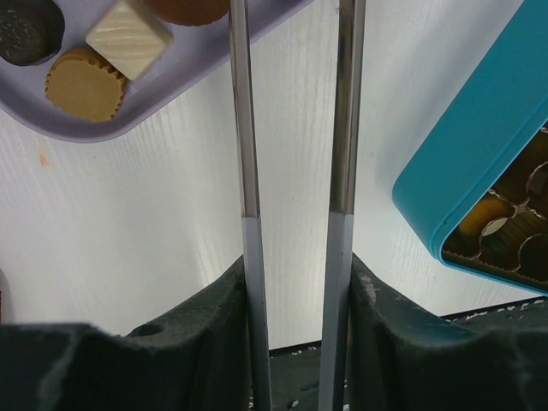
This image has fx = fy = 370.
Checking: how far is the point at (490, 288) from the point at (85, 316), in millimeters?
Straight line: 345 mm.
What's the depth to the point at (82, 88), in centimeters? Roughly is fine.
Its depth is about 16 cm.
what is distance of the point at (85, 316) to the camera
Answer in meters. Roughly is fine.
It's 0.27 m away.
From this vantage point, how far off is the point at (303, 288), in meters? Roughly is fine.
That's 0.29 m.
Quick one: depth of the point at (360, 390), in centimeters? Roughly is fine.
I'd estimate 8 cm.
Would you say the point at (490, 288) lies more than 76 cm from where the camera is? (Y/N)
N
